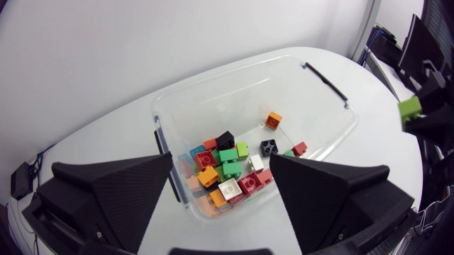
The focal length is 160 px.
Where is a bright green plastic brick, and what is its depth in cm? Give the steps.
Pixel: (230, 167)
Endpoints: (223, 171), (241, 169)
Size in pixels = √((241 − 223)² + (171 − 169)²) = 18 px
Physical size ≈ 3.1 cm
Depth = focal length × physical size ÷ size in pixels = 160 × 3.1 ÷ 18 = 27.6 cm
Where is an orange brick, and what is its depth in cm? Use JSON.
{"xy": [274, 117], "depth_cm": 36.6}
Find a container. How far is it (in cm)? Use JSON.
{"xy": [216, 105], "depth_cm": 27.7}
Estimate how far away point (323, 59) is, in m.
0.601
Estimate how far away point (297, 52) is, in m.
0.626
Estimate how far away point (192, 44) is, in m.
0.448
